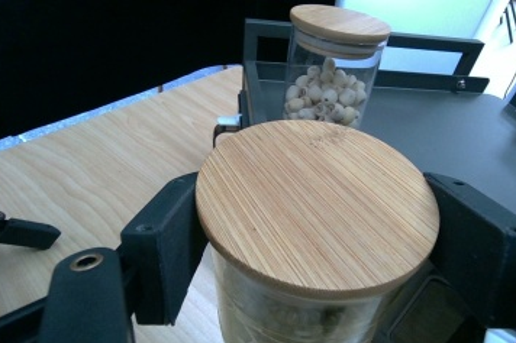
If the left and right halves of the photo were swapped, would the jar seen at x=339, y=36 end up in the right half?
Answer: No.
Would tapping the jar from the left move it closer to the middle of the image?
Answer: No.
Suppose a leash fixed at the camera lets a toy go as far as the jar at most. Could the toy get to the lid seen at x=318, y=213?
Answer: Yes.
